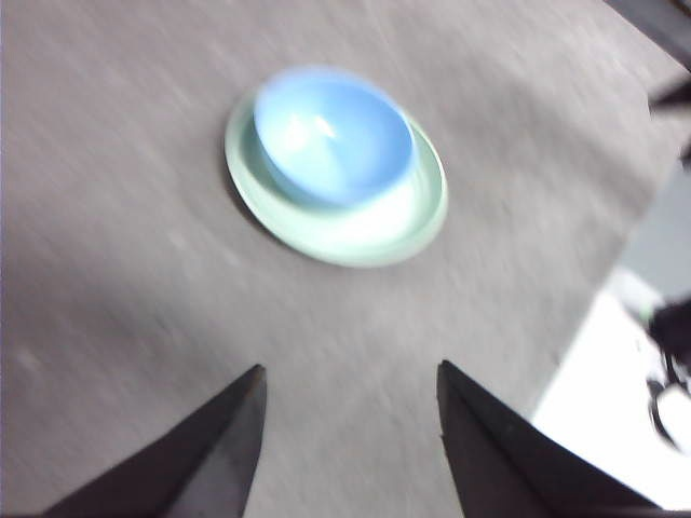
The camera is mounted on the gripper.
distance camera to the spot at pixel (x=636, y=137) (centimetres):
64.3
the bowl @ (x=334, y=136) observed depth (centimetres):
47.7
the spot at pixel (x=554, y=491)/the spot at pixel (x=258, y=59) closer to camera:
spot at pixel (x=554, y=491)
